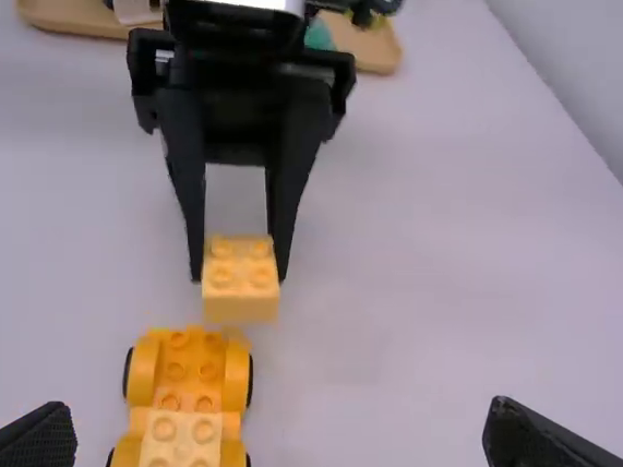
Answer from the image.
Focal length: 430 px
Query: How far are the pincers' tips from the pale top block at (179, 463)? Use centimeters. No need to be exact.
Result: 9
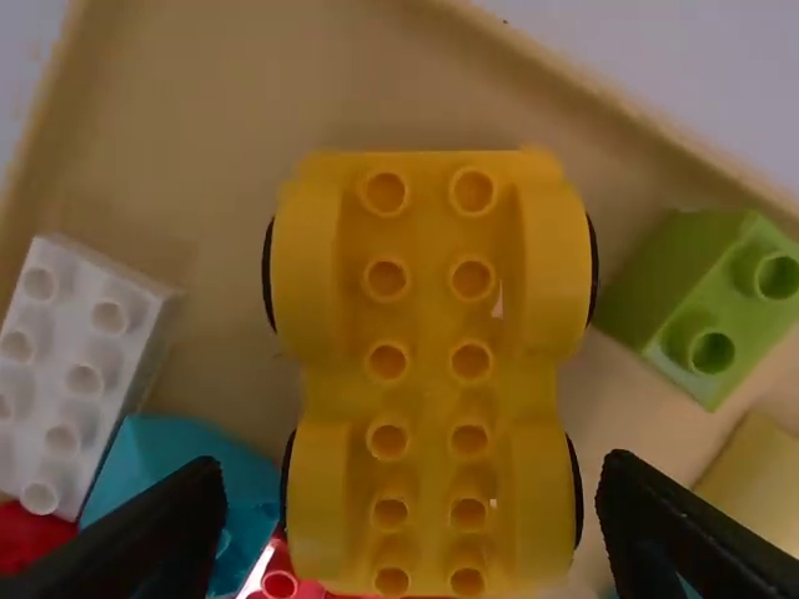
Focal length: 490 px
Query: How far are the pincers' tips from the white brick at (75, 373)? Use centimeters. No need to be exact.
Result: 8
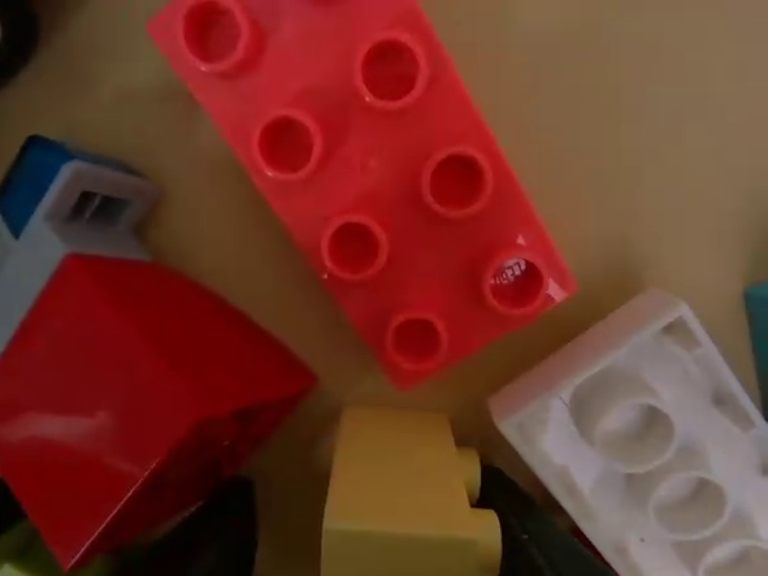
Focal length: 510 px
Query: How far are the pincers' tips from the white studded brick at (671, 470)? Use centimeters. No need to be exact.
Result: 5
